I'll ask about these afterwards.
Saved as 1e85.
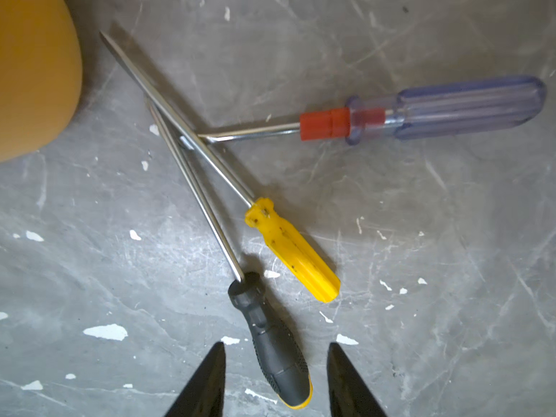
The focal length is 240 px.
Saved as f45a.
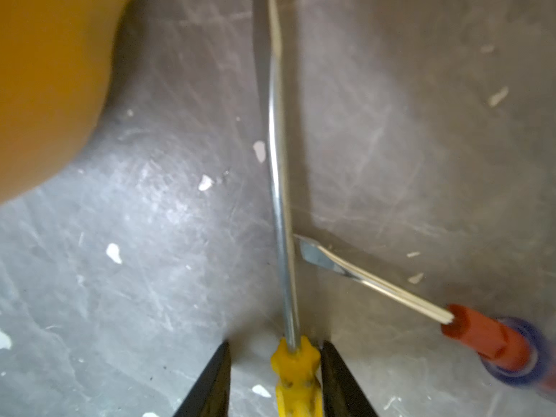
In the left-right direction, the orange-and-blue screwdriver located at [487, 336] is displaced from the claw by 3 inches right.
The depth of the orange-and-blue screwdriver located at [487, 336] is 3 inches.
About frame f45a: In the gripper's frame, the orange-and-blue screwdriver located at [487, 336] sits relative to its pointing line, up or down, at 1 inch up.
